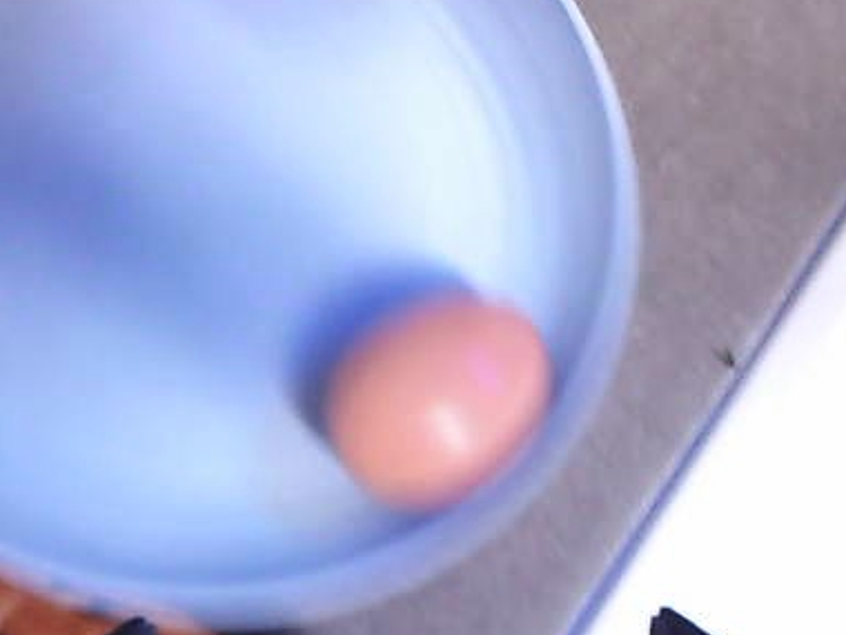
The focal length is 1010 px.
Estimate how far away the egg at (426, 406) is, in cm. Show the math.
Actual size ~ 5.6 cm
Opposite edges: (343, 467), (536, 327)
Apparent size = sqrt((536 - 343)**2 + (467 - 327)**2) = 238 px
Distance = focal length * actual size / apparent size = 1010 * 5.6 / 238 = 23.8 cm
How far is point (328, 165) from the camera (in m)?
0.243
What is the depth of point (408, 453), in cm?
22.4
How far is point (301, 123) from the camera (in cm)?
24.2
